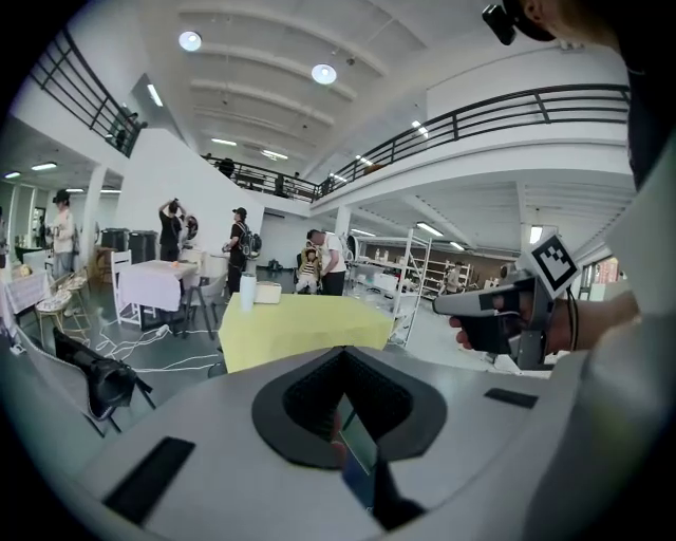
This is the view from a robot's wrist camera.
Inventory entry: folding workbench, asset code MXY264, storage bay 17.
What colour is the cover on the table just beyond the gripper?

The cover on that table is yellow.

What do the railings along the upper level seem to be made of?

Dark painted metal

Give me the depth of the table located at (301, 329). Roughly is fine.

About 0.9 meters.

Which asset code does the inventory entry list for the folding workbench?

MXY264

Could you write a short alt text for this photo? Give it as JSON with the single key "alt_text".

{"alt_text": "Fisheye view past dark gripper jaws into a large white hall with covered tables, several people and a railed upper level."}

